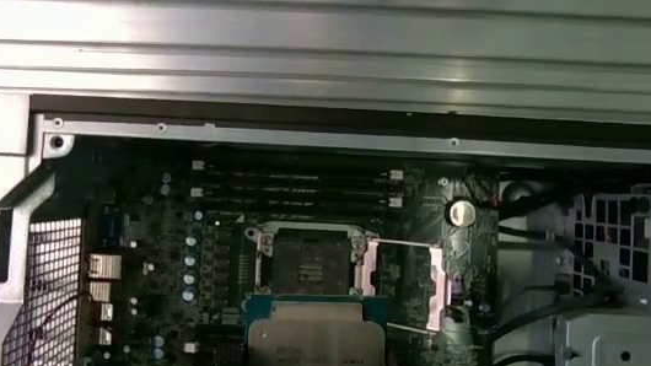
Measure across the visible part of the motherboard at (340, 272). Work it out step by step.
True span ~ 30.1 cm
Edges: (90, 272), (495, 272)
Span in pixels = 495 - 90 = 405 px
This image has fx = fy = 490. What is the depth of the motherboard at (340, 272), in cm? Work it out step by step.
Depth = focal length * true span / span in pixels = 490 * 30.1 / 405 = 36.4 cm
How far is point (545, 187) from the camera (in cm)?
39.1
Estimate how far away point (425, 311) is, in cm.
37.1
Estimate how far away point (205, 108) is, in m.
0.229
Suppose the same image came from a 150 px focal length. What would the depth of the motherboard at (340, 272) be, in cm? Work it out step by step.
Depth = focal length * true span / span in pixels = 150 * 30.1 / 405 = 11.1 cm
